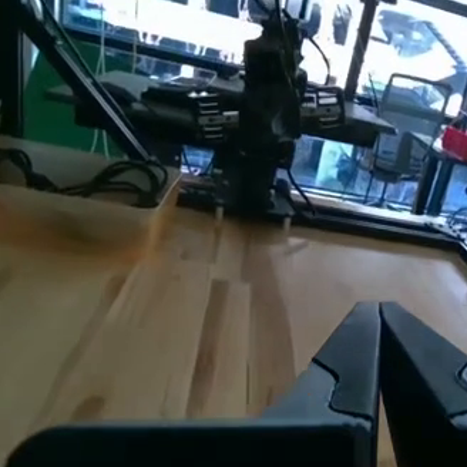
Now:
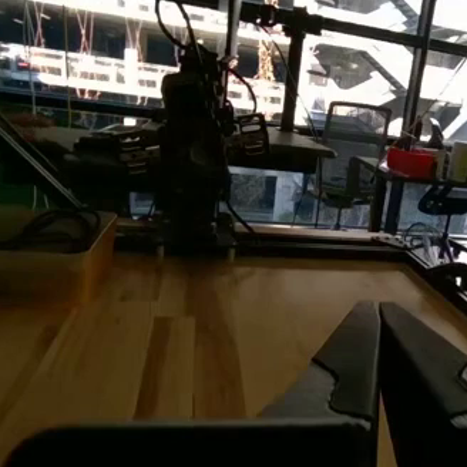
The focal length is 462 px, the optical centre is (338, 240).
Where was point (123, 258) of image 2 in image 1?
[183, 215]
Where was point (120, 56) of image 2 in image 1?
[184, 1]
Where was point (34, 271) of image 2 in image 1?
[107, 221]
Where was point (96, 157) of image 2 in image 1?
[163, 109]
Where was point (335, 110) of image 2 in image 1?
[394, 81]
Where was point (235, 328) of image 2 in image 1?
[289, 300]
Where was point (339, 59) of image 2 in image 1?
[403, 26]
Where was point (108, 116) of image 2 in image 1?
[167, 63]
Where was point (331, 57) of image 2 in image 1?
[394, 24]
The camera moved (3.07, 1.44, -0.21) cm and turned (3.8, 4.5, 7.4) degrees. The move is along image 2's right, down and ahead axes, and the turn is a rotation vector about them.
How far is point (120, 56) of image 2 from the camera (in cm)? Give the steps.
In image 1: (184, 1)
Lens distortion: small
Without the rotation = (184, 1) rotated by (-3.8, -4.5, -7.4) degrees = (120, 56)
Parallax in x = 120 - 120 = 0 px, too small to triangulate
Depth ≈ 310.8 cm
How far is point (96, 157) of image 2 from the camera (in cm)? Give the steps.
In image 1: (163, 109)
Lens distortion: small
Without the rotation = (163, 109) rotated by (-3.8, -4.5, -7.4) degrees = (109, 164)
Parallax in x = 109 - 96 = 13 px
Pixels from centre = 109 - 338 = -229 px
Depth = (focal length × move right - pixels from centre × move ahead) / parallax = (462 × 3.07 - (-229) × (-0.21)) / 13 = (1418.34 - 48.09) / 13 = 1370.25 / 13 = 105.4 cm
